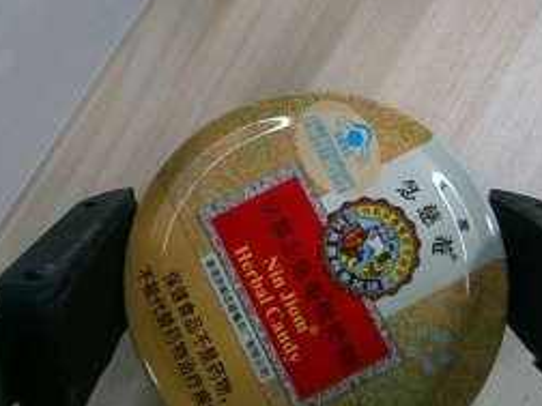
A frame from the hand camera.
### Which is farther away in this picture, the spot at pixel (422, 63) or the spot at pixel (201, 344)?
The spot at pixel (422, 63)

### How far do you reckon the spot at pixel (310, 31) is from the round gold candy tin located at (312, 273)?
Around 64 millimetres

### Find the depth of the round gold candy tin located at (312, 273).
Around 86 millimetres

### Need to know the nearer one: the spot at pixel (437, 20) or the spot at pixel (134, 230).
The spot at pixel (134, 230)

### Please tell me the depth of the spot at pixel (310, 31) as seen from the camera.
Around 116 millimetres

